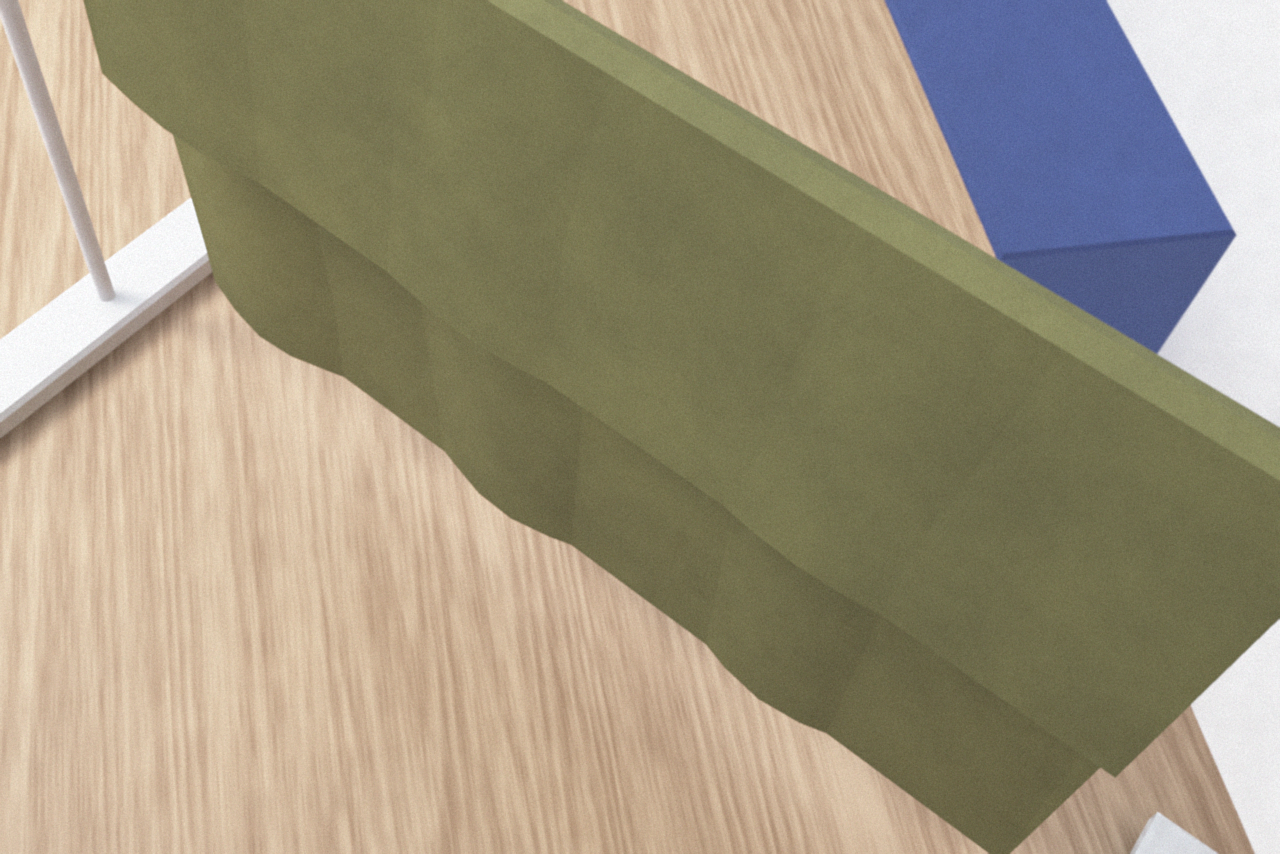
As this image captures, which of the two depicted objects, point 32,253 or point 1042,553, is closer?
point 1042,553

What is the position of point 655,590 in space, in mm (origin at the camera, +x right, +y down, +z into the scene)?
(5, 53, 471)

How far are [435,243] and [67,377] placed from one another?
26.0 centimetres

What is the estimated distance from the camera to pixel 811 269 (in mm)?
289

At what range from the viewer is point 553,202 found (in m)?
0.327

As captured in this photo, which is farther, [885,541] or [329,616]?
[329,616]

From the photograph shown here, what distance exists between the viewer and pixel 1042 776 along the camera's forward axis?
0.393 meters

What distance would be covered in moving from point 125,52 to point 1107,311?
1.135 meters

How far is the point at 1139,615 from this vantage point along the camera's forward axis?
0.294m

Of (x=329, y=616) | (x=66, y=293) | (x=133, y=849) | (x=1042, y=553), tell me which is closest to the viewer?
(x=1042, y=553)

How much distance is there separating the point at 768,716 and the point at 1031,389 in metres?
0.272

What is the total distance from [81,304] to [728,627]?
0.986 ft

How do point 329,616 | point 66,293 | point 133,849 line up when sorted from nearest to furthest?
point 133,849 < point 329,616 < point 66,293

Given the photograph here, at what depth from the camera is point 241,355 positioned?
583 millimetres

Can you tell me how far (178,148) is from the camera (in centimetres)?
47.2

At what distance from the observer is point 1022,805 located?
0.411 meters

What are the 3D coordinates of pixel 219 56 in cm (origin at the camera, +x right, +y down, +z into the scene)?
(-11.0, -9.7, 37.7)

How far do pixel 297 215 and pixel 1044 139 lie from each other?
3.423 feet

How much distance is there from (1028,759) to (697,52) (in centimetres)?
42.4

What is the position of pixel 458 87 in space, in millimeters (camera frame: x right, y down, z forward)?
(-40, -76, 321)

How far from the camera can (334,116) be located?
1.188ft

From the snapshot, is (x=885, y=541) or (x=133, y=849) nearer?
(x=885, y=541)

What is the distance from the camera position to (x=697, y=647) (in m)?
0.531
